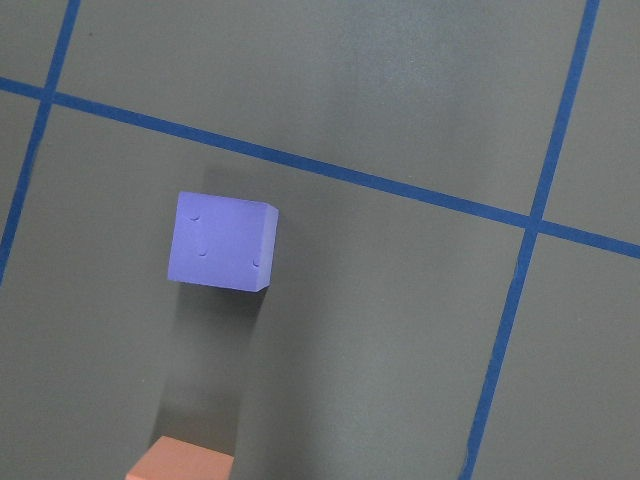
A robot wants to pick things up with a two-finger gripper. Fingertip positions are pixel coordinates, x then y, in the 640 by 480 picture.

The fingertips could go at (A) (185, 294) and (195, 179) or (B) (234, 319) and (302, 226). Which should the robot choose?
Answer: A

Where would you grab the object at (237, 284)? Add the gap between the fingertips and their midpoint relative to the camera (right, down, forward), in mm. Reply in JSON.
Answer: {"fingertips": [[213, 296], [246, 187]], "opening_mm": 83, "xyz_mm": [-66, 2, 338]}

